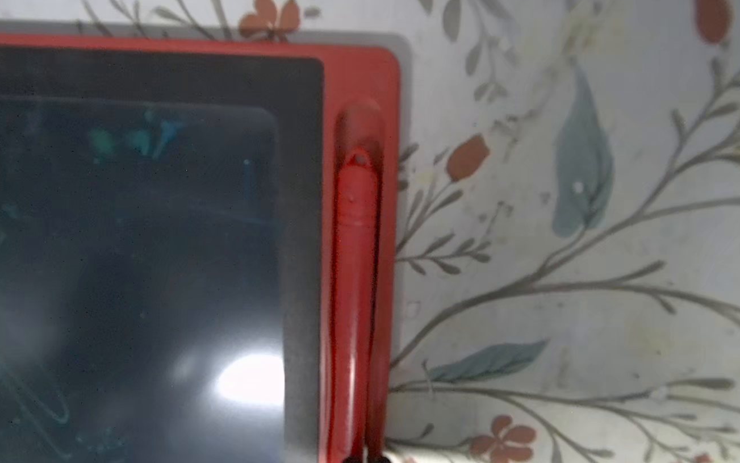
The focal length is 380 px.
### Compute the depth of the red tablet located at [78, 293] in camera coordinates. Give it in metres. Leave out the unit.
0.093

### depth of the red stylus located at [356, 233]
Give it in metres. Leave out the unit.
0.083

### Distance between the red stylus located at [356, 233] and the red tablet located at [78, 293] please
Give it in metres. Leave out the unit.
0.071

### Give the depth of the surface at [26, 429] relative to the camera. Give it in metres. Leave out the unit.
0.103

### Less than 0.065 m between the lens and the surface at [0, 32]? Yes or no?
no

